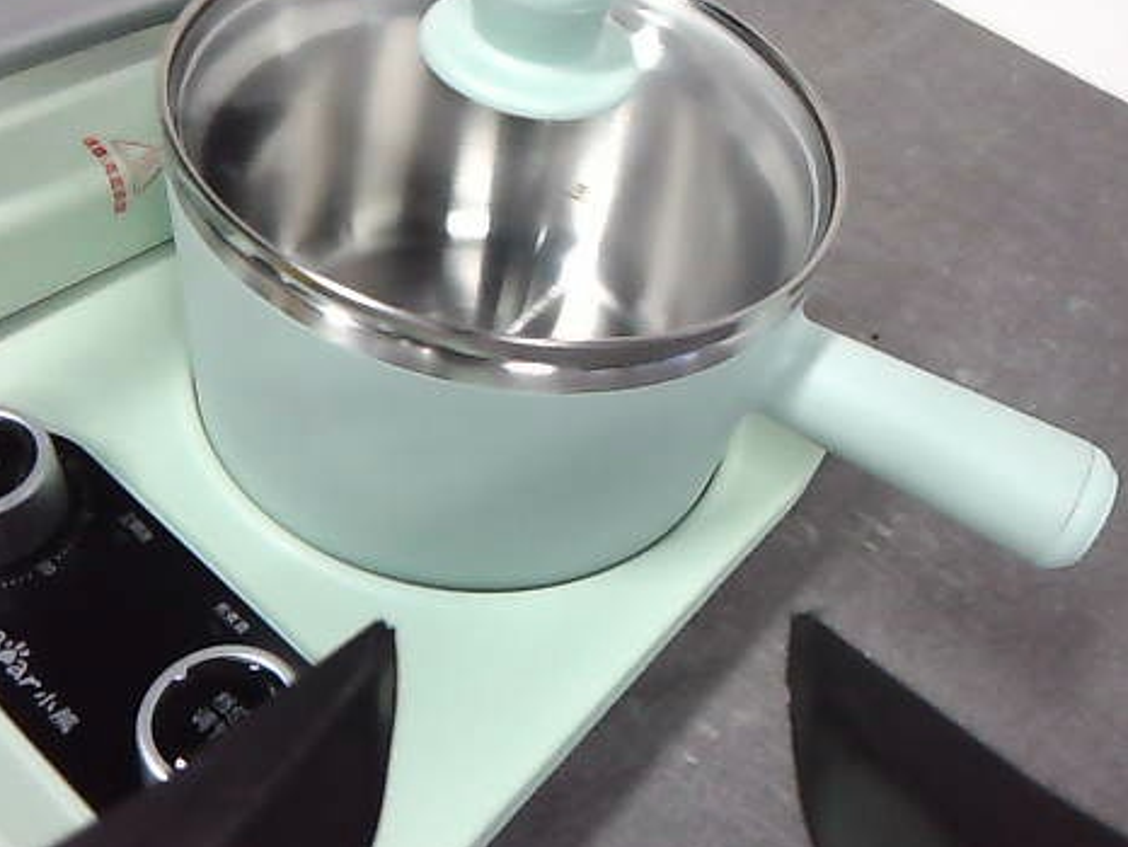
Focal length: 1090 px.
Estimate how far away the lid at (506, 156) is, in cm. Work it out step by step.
True span ≈ 15.3 cm
Edge pixels: (183, 204), (818, 111)
Apparent span = √((818 − 183)² + (204 − 111)²) = 642 px
Distance = focal length × true span ÷ apparent span = 1090 × 15.3 ÷ 642 = 26.0 cm
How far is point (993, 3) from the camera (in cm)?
65.4
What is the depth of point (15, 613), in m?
0.24
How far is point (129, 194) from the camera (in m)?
0.30
